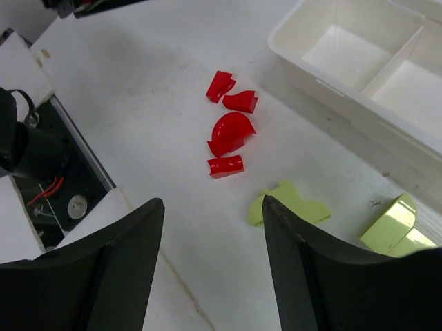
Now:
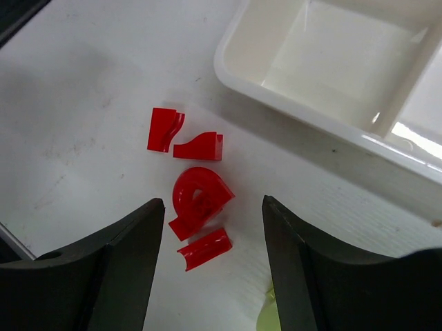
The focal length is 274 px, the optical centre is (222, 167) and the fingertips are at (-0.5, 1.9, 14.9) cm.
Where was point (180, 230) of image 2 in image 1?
[212, 148]
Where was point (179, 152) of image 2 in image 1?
[226, 100]
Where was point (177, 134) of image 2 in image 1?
[227, 92]
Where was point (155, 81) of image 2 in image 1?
[221, 58]
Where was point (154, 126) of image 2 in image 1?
[214, 81]
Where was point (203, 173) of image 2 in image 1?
[238, 116]
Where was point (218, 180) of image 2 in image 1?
[247, 121]
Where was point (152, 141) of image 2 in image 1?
[211, 90]
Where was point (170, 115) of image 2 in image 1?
[227, 77]
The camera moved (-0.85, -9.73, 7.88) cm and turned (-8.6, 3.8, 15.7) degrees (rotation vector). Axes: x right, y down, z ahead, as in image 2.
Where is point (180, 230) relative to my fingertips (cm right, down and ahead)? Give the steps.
Same point in image 1: (212, 148)
Lens distortion: small
With the camera's turn undone = (212, 148) rotated by (8.6, -3.8, -15.7) degrees = (183, 112)
Disparity in y = 112 - 230 = -118 px
Pixels from centre = 112 - 167 = -55 px
Depth = (focal length * move down - pixels from centre * move ahead) / disparity = (274 * (-9.73) - (-55) * 7.88) / (-118) = (-2666.02 - (-433.4)) / (-118) = -2232.62 / (-118) = 18.9 cm
Right of the camera = (x - centre x) * depth / focal length = (180 - 222) * 18.9 / 274 = -2.9 cm
Down from the camera = (y - centre y) * depth / focal length = (230 - 167) * 18.9 / 274 = 4.3 cm
Offset = (right, down, depth) - fingertips = (-2.9, 4.3, 18.9) - (-0.5, 1.9, 14.9) = (-2.4, 2.4, 4.0) cm
Between the fingers? no
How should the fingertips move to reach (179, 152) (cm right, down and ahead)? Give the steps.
Same point in image 1: (226, 100)
Lens distortion: small
With the camera's turn undone = (226, 100) rotated by (8.6, -3.8, -15.7) degrees = (183, 59)
Disparity in y = 59 - 152 = -93 px
Pixels from centre = 59 - 167 = -108 px
Depth = (focal length * move down - pixels from centre * move ahead) / disparity = (274 * (-9.73) - (-108) * 7.88) / (-93) = (-2666.02 - (-851.04)) / (-93) = -1814.98 / (-93) = 19.5 cm
Right of the camera = (x - centre x) * depth / focal length = (179 - 222) * 19.5 / 274 = -3.1 cm
Down from the camera = (y - centre y) * depth / focal length = (152 - 167) * 19.5 / 274 = -1.1 cm
Offset = (right, down, depth) - fingertips = (-3.1, -1.1, 19.5) - (-0.5, 1.9, 14.9) = (-2.6, -3.0, 4.6) cm
Between the fingers? no
